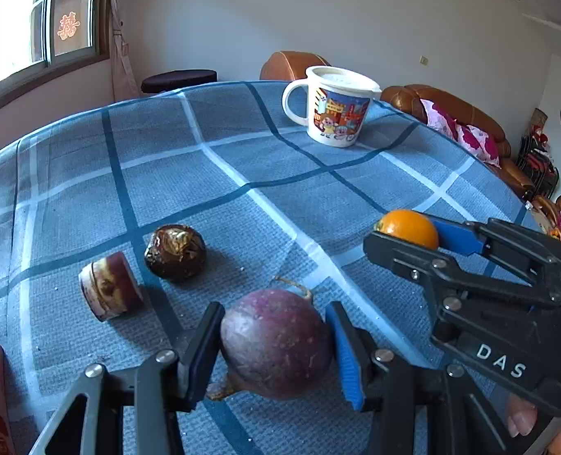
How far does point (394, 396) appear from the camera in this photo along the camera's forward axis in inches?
2.09

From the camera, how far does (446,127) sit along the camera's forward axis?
169.1 cm

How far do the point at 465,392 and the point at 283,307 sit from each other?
7.5 cm

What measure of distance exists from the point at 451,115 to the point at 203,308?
2.868 meters

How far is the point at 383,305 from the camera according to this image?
0.147 m

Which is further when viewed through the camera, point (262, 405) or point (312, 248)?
point (312, 248)

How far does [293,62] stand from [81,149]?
1196 millimetres

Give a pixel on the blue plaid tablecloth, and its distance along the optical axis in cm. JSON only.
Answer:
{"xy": [241, 160], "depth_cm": 25.9}

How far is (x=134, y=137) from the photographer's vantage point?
241 millimetres

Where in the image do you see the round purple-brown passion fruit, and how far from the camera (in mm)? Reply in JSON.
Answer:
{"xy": [276, 343], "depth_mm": 82}

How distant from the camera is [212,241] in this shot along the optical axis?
6.87 inches

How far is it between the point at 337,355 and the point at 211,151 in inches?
9.76

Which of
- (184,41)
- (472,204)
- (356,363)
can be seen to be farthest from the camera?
(184,41)

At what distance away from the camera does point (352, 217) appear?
21.5 centimetres

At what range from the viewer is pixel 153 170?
0.231 metres

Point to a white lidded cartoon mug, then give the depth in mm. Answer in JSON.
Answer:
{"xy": [333, 105], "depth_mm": 280}

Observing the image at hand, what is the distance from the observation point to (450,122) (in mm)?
1739

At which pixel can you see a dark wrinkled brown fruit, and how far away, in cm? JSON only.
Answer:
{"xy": [175, 253], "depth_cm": 13.9}

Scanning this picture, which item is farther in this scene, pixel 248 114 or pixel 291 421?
pixel 248 114

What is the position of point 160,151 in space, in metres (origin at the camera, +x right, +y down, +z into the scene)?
(-0.133, -0.087, 0.249)

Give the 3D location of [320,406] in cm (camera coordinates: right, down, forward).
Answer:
(2.1, 8.8, 10.1)
